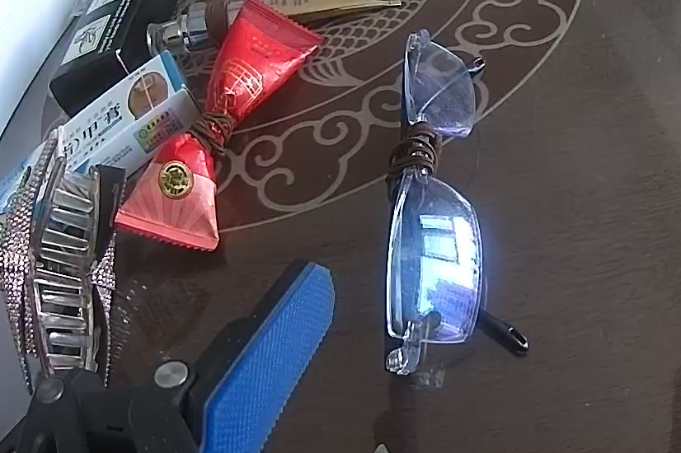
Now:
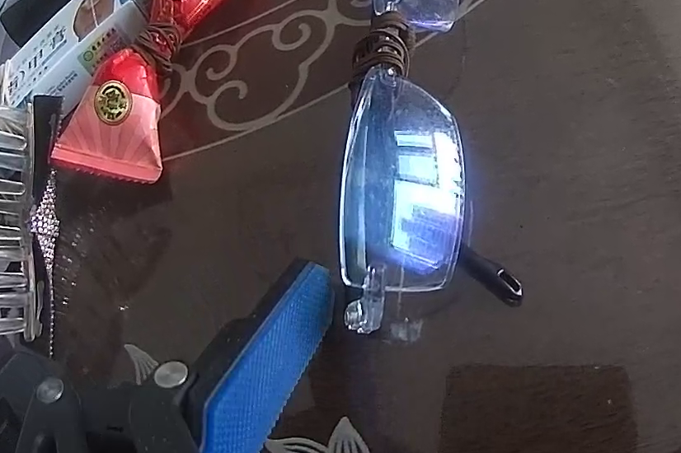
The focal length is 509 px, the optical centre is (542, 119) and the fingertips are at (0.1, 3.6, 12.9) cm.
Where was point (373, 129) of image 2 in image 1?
[406, 216]
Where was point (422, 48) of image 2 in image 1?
[444, 149]
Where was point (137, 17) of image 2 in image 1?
[189, 104]
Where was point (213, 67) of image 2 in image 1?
[261, 154]
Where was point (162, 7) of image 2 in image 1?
[216, 100]
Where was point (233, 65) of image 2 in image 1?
[279, 154]
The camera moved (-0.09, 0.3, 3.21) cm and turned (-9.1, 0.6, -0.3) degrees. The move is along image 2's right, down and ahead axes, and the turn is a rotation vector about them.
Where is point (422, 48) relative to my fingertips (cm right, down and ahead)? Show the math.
In image 1: (444, 149)
Lens distortion: too large to triangulate
Depth ≈ 15.2 cm
Right of the camera = (x - centre x) × depth / focal length = (422 - 542) × 15.2 / 509 = -3.6 cm
Down from the camera = (y - centre y) × depth / focal length = (48 - 119) × 15.2 / 509 = -2.1 cm
From the fingertips = (right, down, depth) - fingertips = (-3.6, -2.1, 15.2) - (0.1, 3.6, 12.9) = (-3.7, -5.7, 2.3) cm
Between the fingers? no
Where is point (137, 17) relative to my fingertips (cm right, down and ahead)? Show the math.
In image 1: (189, 104)
Lens distortion: too large to triangulate
Depth ≈ 14.5 cm
Right of the camera ≈ -15.4 cm
Down from the camera ≈ -3.9 cm
From the fingertips = (right, down, depth) - fingertips = (-15.4, -3.9, 14.5) - (0.1, 3.6, 12.9) = (-15.5, -7.5, 1.6) cm
Between the fingers? no
